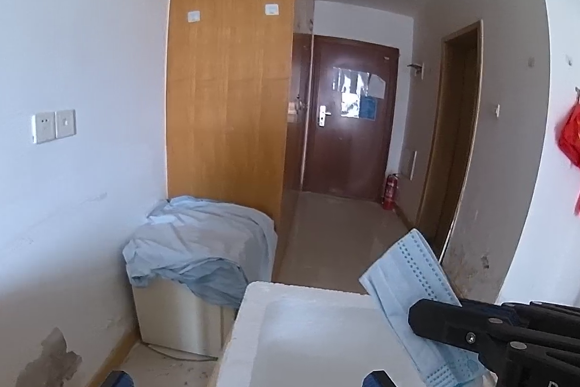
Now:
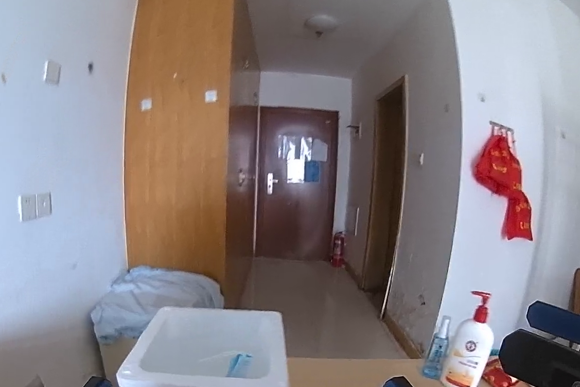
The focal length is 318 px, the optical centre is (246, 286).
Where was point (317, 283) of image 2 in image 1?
[367, 225]
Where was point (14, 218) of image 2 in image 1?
[26, 142]
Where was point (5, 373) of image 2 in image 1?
[15, 330]
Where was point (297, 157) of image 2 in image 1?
[352, 92]
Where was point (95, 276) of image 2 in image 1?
[129, 207]
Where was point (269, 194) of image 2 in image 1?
[321, 126]
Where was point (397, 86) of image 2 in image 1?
[469, 31]
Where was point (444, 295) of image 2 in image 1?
[512, 263]
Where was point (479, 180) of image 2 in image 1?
[562, 147]
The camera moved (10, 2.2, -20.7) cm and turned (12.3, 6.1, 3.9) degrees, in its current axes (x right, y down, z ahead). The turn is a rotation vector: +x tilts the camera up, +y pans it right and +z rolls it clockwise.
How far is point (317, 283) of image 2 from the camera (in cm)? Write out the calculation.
Match in image 1: (367, 225)
Lens distortion: too large to triangulate
Estimated depth ≈ 336.5 cm
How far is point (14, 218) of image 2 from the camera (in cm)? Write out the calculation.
Match in image 1: (26, 142)
Lens distortion: too large to triangulate
Estimated depth ≈ 82.8 cm
